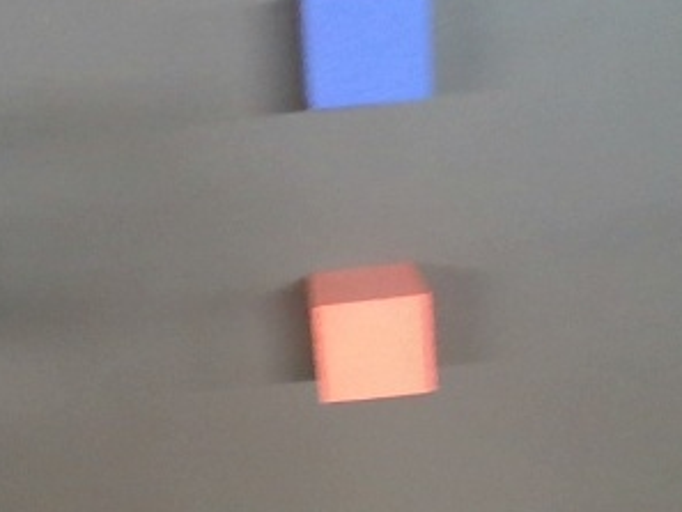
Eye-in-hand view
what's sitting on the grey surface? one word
Blocks

Checking: how far is the orange block near <370, 331> from my camera right now (meters)? Roughly is fine. Answer in JSON.
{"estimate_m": 0.50}

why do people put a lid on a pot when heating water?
The lid traps heat and steam, so the water boils faster.

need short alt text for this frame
A blue block and an orange block sit apart on a plain grey surface.

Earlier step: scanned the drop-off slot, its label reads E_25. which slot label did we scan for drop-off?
E_25

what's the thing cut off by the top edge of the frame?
It's a blue block, only partly in view.

So how far away from us is the spot at pixel <559, 198> in this picture (meters)? Roughly is fine. Answer in JSON.
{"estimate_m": 0.55}

